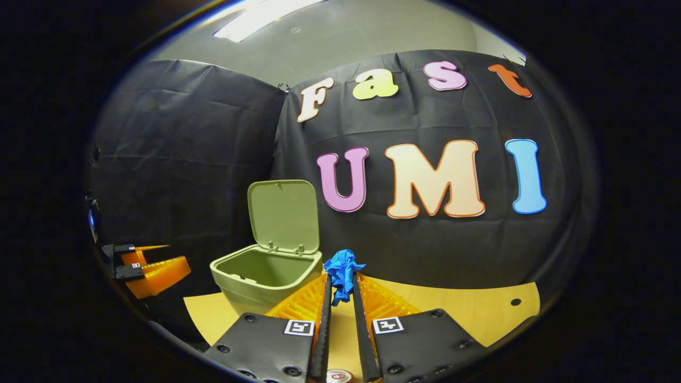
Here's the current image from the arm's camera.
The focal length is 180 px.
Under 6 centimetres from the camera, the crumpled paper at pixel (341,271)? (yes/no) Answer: No.
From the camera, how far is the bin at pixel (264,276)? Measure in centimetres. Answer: It's about 40.8 centimetres away.
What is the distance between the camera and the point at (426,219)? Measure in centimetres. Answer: 55.6 centimetres from the camera.
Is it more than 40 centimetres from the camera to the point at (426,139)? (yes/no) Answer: Yes.
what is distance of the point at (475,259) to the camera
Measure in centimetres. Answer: The camera is 43.3 centimetres from the point at (475,259).
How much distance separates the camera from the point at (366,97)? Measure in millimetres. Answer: It's roughly 694 millimetres from the lens.
